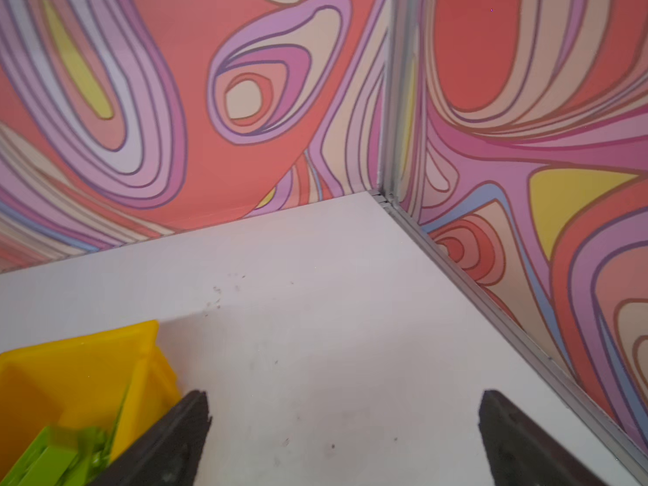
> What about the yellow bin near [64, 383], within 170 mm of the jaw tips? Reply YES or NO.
NO
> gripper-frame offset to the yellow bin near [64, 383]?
left 244 mm, then down 138 mm, then forward 120 mm
